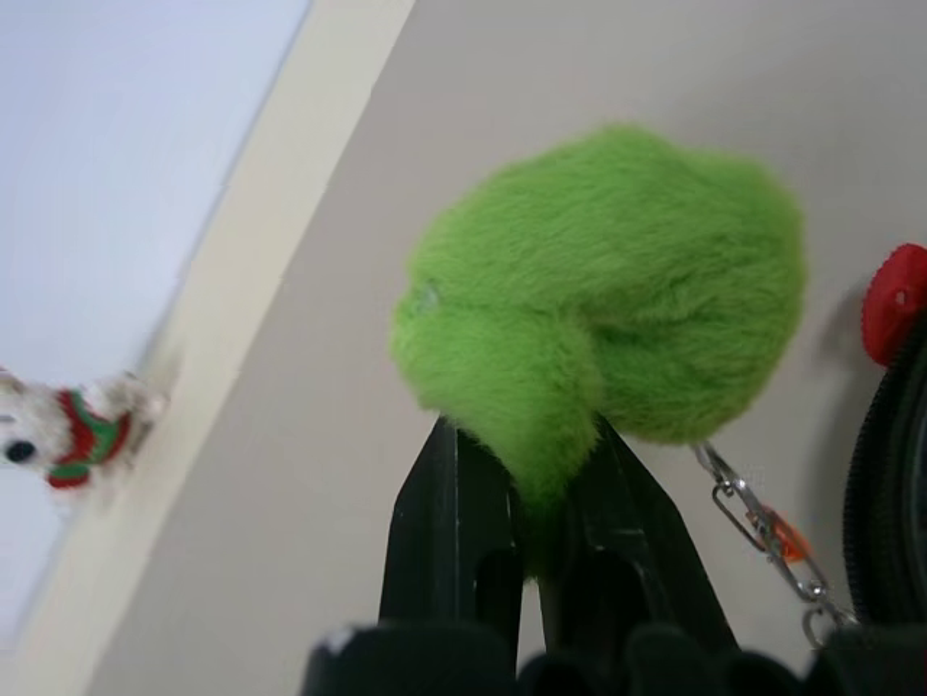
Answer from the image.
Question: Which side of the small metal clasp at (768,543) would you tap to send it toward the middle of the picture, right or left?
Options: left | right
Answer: right

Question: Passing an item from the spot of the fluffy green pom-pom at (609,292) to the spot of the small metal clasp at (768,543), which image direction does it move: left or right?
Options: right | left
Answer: right

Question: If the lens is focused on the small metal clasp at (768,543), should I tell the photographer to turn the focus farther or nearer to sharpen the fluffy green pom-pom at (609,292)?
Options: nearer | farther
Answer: nearer

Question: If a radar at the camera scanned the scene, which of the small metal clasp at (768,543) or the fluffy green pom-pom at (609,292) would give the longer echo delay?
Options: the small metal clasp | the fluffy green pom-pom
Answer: the small metal clasp

